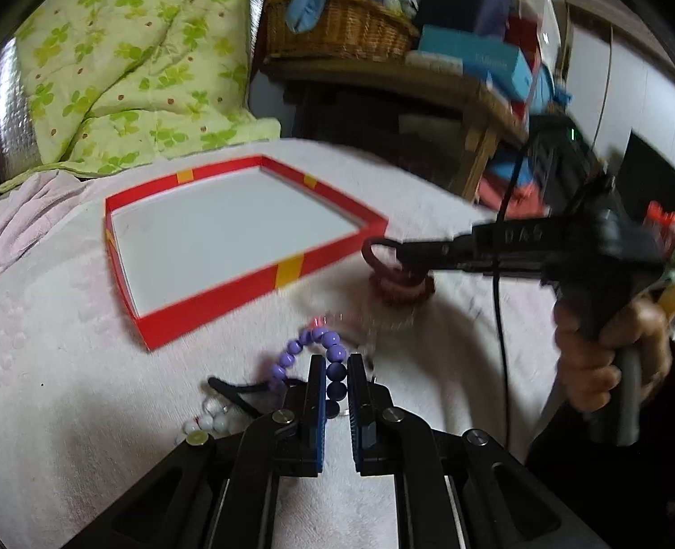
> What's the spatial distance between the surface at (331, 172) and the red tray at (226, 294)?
37.4 cm
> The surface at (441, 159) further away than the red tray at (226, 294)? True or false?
true
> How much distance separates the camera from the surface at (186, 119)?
59.4 cm
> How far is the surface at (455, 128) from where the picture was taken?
69.1 cm
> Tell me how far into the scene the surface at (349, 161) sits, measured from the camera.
56.5 cm
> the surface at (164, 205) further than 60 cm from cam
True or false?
false
